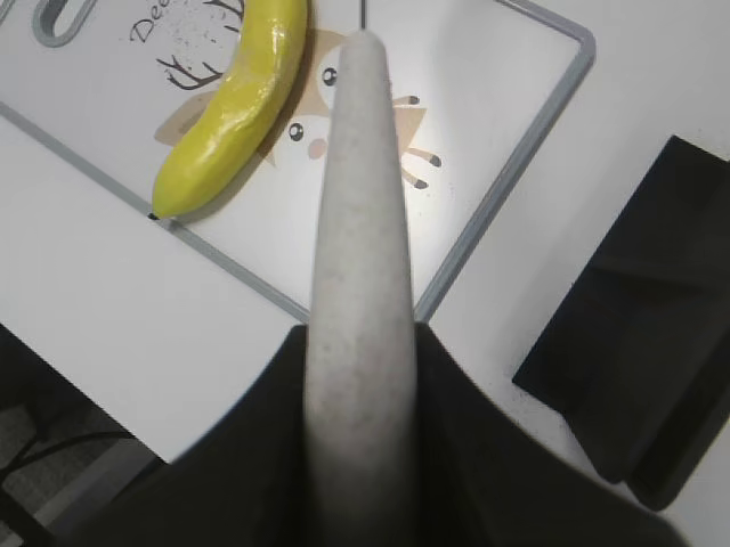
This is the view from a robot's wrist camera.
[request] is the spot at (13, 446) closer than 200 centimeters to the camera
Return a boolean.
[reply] true
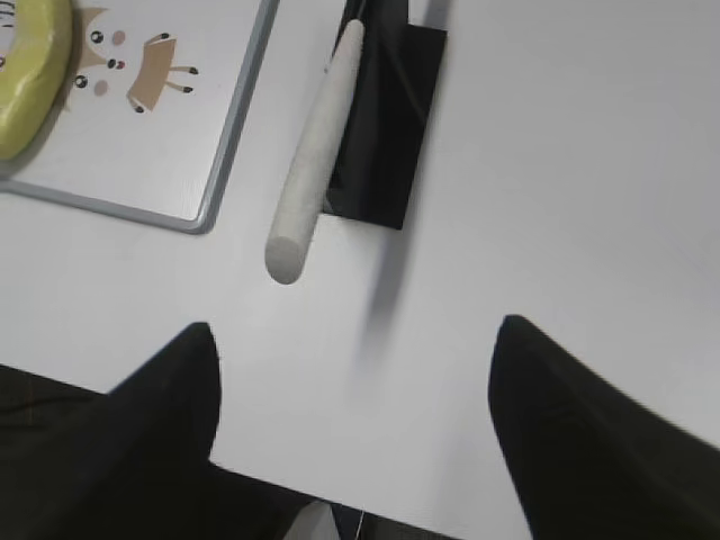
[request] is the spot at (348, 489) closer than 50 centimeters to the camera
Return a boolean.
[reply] true
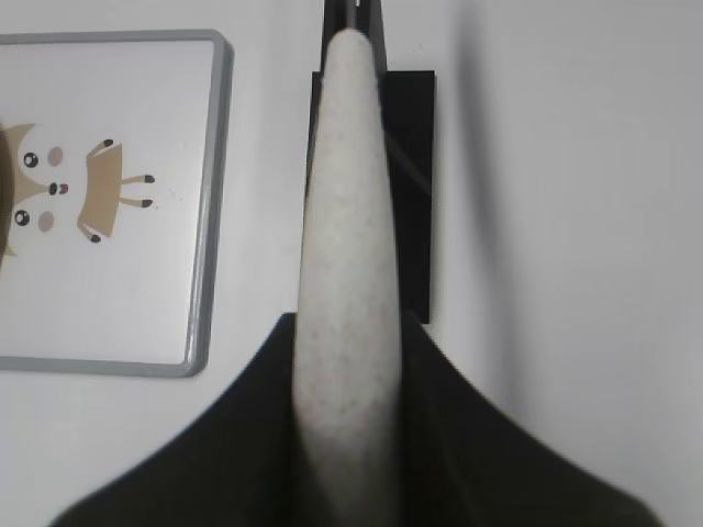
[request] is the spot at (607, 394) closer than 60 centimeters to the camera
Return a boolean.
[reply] true
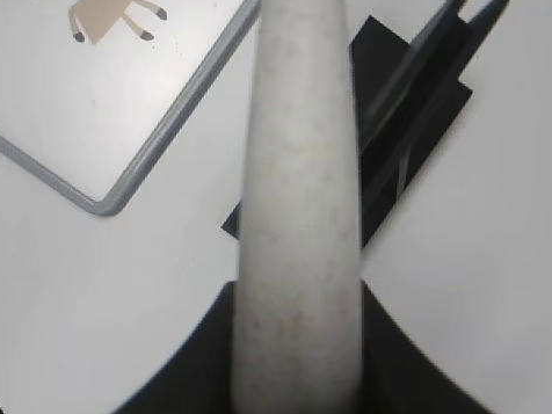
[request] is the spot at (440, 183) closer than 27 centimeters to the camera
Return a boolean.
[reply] false
